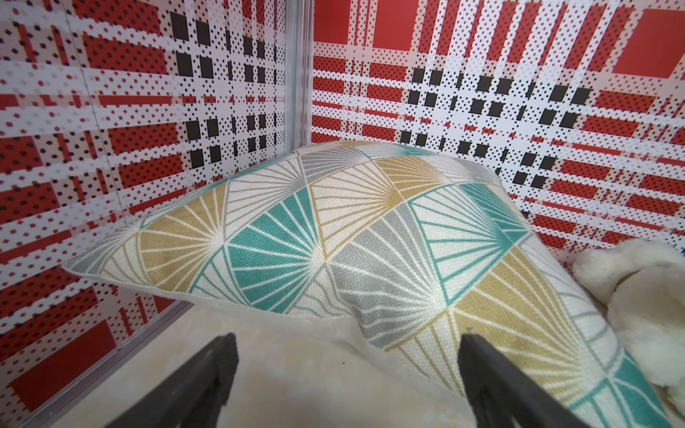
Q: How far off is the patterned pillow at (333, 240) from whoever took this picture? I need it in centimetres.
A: 16.1
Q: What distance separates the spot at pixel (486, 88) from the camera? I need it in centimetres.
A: 39.2
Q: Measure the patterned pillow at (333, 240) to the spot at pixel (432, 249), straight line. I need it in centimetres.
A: 6.5
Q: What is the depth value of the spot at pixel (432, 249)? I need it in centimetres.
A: 15.6
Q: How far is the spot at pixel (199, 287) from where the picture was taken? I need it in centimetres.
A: 18.3
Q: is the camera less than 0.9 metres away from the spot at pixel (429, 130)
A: Yes.
